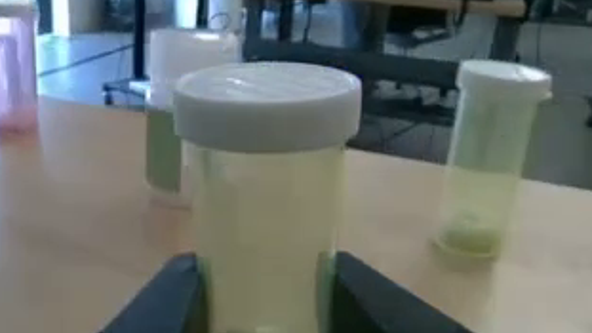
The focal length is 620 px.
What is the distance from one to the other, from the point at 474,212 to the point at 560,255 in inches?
1.38

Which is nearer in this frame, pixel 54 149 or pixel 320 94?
pixel 320 94

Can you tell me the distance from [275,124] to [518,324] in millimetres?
130

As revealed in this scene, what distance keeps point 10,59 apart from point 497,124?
0.683 ft

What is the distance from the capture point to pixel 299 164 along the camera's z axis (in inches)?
3.34

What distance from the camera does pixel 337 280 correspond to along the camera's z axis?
9.4cm

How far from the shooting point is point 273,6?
3.453m

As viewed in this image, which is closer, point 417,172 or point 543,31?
point 417,172

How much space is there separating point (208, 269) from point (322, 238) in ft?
0.059

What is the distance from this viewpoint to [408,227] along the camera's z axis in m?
0.232

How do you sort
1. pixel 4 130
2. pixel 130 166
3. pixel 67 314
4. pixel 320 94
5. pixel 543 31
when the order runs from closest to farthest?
pixel 320 94 → pixel 67 314 → pixel 130 166 → pixel 4 130 → pixel 543 31

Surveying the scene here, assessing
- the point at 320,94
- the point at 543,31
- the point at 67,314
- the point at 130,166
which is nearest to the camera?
the point at 320,94

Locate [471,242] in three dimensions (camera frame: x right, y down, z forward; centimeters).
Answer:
(5.7, 2.6, 21.6)

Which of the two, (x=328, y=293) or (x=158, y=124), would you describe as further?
(x=158, y=124)

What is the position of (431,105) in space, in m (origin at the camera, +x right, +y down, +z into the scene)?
(0.659, -0.303, 3.210)

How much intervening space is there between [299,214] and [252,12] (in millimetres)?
3250

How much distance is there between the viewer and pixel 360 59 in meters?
2.831

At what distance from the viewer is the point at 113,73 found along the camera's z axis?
12.831ft

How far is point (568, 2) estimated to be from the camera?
5004 millimetres

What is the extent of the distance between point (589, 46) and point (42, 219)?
5.728 metres

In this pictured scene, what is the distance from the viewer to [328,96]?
0.269ft

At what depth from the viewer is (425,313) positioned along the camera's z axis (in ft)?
0.274

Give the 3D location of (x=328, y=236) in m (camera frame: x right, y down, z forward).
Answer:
(0.004, 0.011, 0.093)
